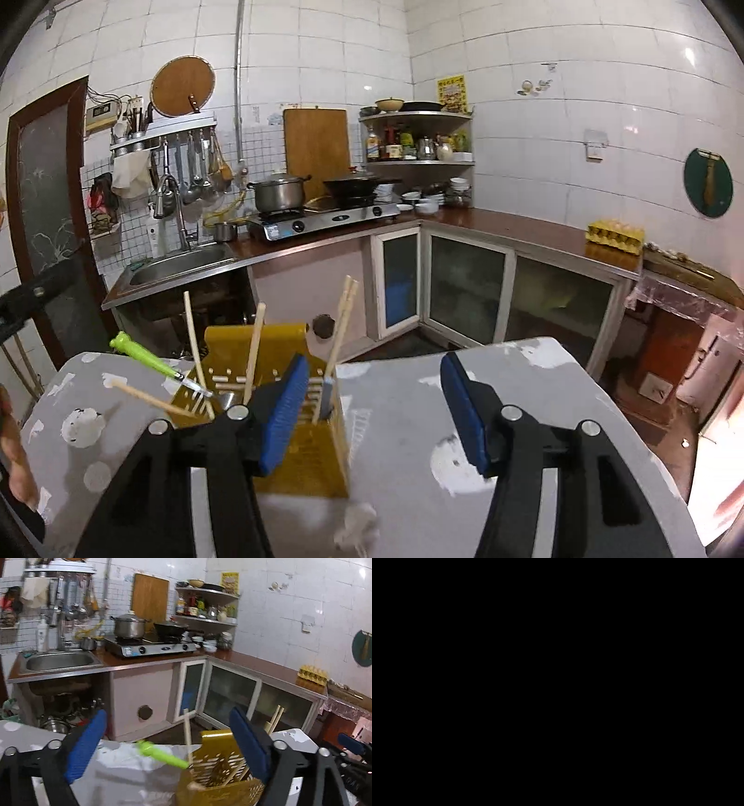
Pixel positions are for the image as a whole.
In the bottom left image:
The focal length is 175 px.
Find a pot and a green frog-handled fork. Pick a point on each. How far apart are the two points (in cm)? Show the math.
Pot: at (129, 627), depth ≈ 120.6 cm
Green frog-handled fork: at (162, 755), depth ≈ 20.3 cm
Gap across the image ≈ 45.8 cm
Depth gap = 120.6 - 20.3 = 100.3 cm
Straight-line distance = sqrt(gap across the image^2 + depth gap^2) = sqrt(45.8^2 + 100.3^2) = 110.3 cm
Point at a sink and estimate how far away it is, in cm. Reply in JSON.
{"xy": [59, 661], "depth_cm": 96.4}
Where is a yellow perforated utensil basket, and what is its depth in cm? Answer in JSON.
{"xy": [219, 788], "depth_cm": 18.5}
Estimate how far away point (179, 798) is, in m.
0.24
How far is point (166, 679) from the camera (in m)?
1.39
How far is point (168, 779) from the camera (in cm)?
31.7
